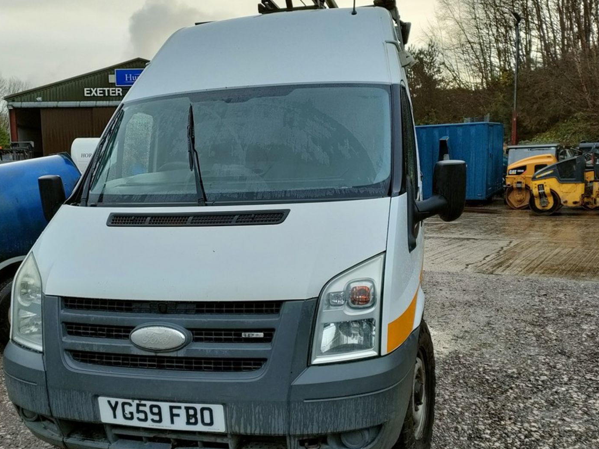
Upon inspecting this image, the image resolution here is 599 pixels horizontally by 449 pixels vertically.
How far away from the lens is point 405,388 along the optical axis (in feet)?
8.45

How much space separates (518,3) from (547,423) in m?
38.1

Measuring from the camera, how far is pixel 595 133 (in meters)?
26.0

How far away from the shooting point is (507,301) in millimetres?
6852

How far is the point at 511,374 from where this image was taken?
4.55 m

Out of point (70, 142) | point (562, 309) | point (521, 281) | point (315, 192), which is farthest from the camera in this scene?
point (70, 142)

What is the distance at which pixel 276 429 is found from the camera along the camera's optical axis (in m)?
2.36

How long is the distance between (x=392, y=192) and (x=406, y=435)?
3.80 feet

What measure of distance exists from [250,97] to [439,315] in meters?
3.67

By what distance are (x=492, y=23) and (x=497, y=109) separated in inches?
316

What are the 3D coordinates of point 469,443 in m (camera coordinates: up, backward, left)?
(-1.25, -3.44, -0.96)

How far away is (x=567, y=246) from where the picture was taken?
436 inches

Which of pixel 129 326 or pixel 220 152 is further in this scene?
pixel 220 152

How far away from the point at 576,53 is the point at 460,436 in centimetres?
3067

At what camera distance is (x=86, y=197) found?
10.7 feet

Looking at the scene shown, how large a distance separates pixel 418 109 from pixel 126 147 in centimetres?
3461

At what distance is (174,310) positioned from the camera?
247 cm

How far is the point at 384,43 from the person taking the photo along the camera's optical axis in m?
3.89

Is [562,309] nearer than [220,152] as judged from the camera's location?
No

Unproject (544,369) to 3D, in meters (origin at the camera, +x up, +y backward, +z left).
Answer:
(-1.11, -4.66, -1.86)

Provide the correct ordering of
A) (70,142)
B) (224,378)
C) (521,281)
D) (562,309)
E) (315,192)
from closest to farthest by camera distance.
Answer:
1. (224,378)
2. (315,192)
3. (562,309)
4. (521,281)
5. (70,142)

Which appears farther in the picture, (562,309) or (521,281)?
(521,281)

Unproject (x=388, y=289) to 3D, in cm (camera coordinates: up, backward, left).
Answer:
(-27, -251, -37)
